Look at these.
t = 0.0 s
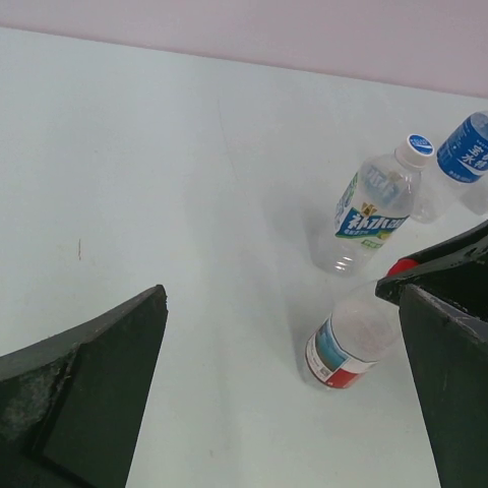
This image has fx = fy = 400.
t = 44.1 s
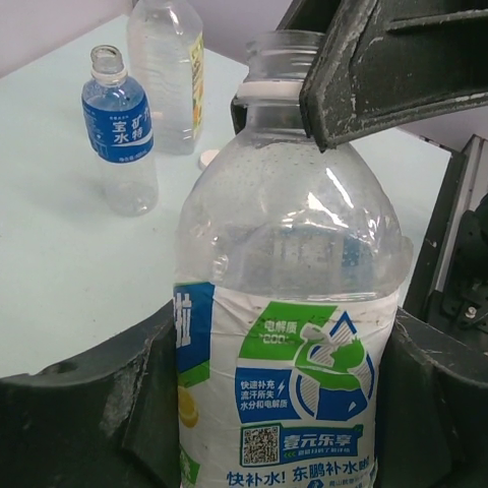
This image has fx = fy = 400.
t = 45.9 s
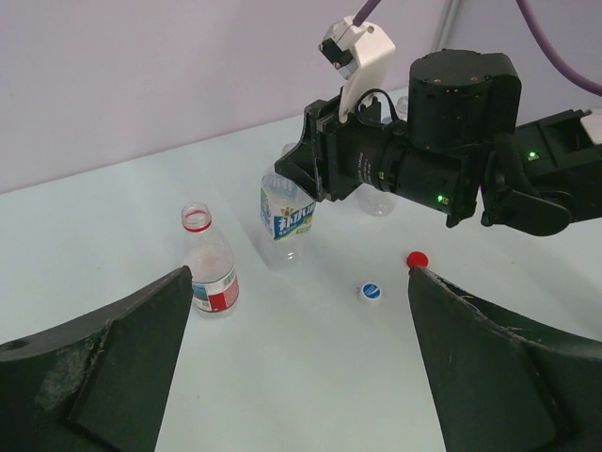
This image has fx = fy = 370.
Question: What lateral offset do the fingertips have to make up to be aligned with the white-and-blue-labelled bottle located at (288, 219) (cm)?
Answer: left 1.6 centimeters

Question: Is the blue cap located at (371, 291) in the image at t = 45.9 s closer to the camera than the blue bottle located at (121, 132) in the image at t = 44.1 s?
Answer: no

